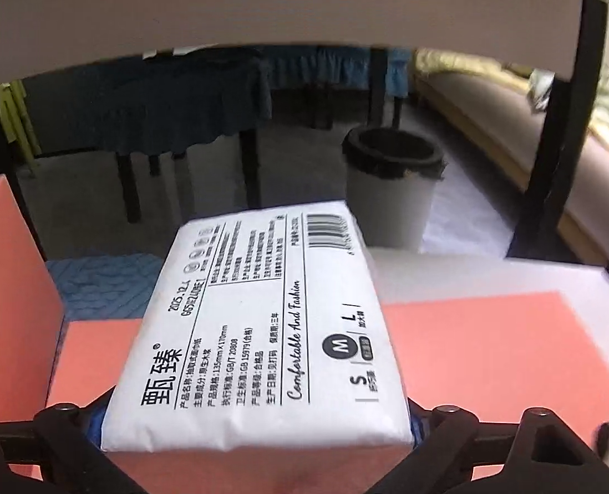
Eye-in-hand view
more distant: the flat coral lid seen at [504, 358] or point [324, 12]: point [324, 12]
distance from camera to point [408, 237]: 93.9 centimeters
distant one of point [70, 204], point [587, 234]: point [70, 204]
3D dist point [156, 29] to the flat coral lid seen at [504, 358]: 37.6 centimeters
